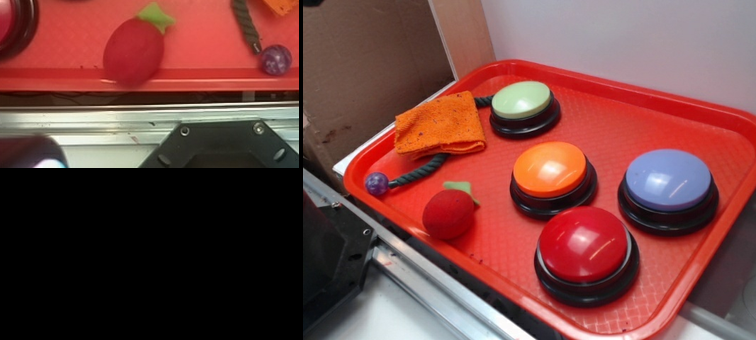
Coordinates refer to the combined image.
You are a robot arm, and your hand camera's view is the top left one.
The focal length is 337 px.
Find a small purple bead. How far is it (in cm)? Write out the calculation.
Location: (276, 58)
Edge pixels: (259, 60), (291, 60)
Size in the image = 291 - 259 = 32 px
Real size: about 2.6 cm
Distance = focal length * real size / size in the image = 337 * 2.6 / 32 = 27.4 cm
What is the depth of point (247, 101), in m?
0.293
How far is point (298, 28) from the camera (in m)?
0.301
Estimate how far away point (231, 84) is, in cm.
28.4
